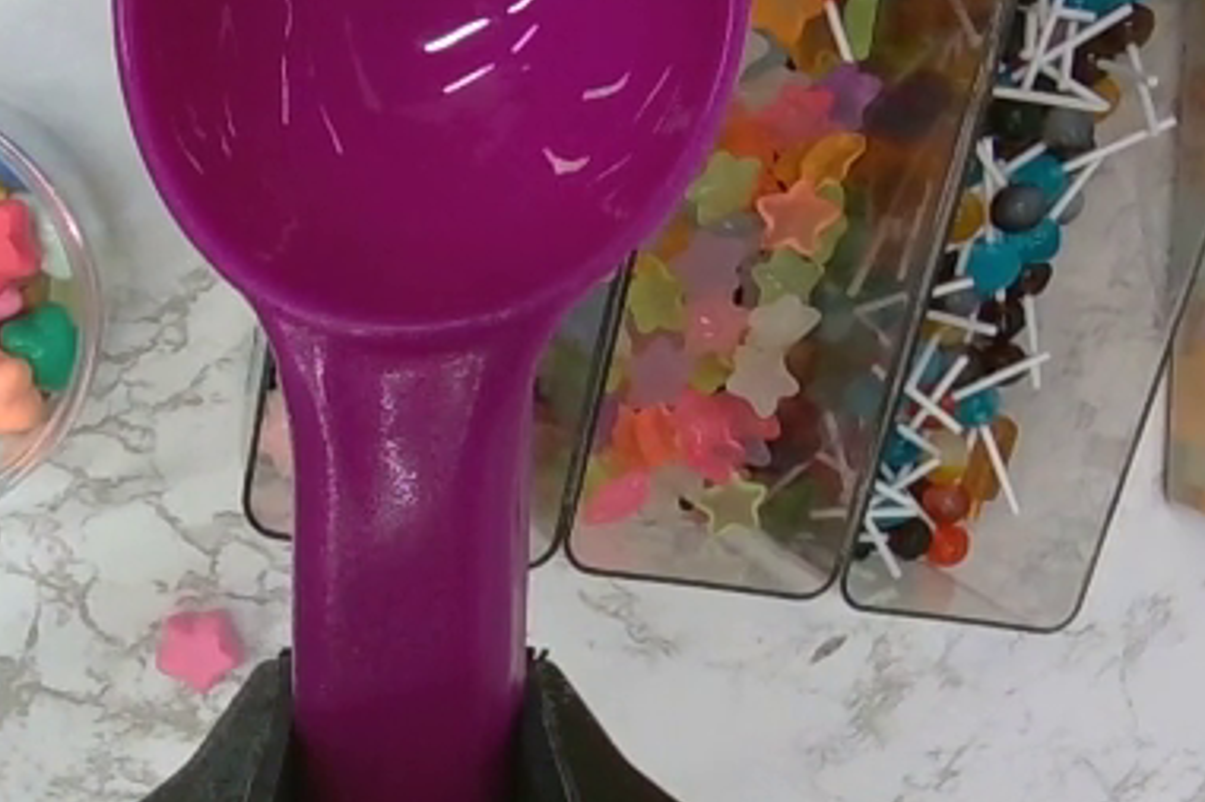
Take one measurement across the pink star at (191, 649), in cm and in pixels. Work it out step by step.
Physical span ≈ 2.3 cm
Edge pixels: (160, 649), (242, 649)
Span in the image = 242 - 160 = 82 px
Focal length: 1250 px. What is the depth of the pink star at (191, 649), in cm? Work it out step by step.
Distance from the camera = focal length × physical span / span in the image = 1250 × 2.3 / 82 = 35.1 cm
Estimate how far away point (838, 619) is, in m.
0.405
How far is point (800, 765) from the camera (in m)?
0.419
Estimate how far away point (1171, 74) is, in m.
0.354
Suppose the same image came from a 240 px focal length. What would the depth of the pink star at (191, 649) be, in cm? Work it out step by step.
Distance from the camera = focal length × physical span / span in the image = 240 × 2.3 / 82 = 6.7 cm
